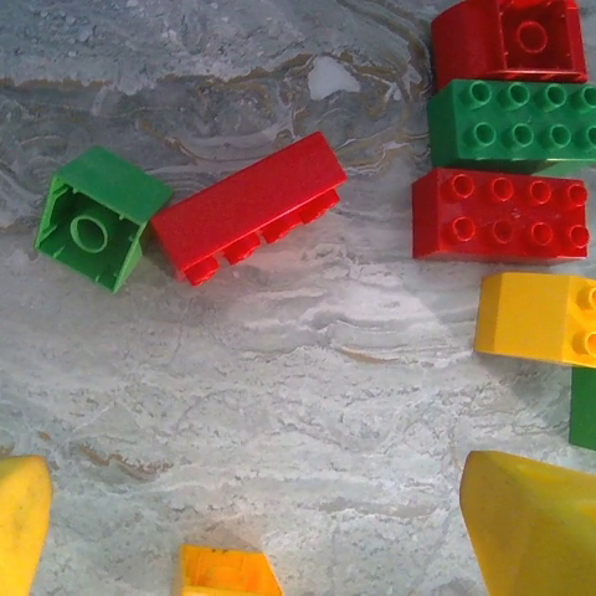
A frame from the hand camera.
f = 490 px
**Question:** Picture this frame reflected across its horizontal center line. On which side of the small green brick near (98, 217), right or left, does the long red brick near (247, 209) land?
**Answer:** right

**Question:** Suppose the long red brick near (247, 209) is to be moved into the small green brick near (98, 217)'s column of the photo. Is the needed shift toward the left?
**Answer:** yes

